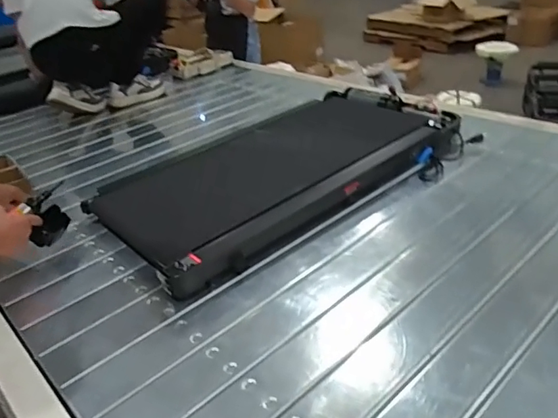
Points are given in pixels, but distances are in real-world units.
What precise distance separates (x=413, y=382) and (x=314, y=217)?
0.485 meters

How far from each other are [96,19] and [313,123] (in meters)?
0.974

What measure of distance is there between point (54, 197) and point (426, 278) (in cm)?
107.0

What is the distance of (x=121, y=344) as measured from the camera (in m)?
0.936

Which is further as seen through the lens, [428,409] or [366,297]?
[366,297]

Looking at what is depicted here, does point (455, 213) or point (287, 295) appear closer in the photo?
point (287, 295)

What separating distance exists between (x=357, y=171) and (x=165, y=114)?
4.649 feet

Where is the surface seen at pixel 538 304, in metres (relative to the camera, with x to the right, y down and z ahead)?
(0.474, 0.173, 0.953)

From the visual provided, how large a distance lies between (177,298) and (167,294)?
0.161ft

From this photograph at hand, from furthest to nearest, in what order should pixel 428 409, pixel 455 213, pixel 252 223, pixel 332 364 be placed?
pixel 455 213 → pixel 252 223 → pixel 332 364 → pixel 428 409

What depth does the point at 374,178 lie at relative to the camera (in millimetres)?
1360

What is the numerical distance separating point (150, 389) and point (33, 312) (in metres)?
0.382

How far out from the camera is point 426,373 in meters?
0.836

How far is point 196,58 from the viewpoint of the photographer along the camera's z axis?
280.6cm

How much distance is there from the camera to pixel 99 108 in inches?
87.27

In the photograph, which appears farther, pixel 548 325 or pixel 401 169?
pixel 401 169

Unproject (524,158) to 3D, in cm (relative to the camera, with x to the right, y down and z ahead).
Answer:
(71.4, -14.8, 149.5)

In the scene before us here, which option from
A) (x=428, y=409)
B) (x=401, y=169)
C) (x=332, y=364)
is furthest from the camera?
(x=401, y=169)

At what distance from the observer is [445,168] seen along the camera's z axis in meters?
1.470

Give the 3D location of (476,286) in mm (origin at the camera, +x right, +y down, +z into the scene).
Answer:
(386, 151, 1014)

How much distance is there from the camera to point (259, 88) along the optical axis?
94.07 inches

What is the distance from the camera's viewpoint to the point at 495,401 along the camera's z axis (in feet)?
2.552

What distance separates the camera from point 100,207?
136.0 centimetres
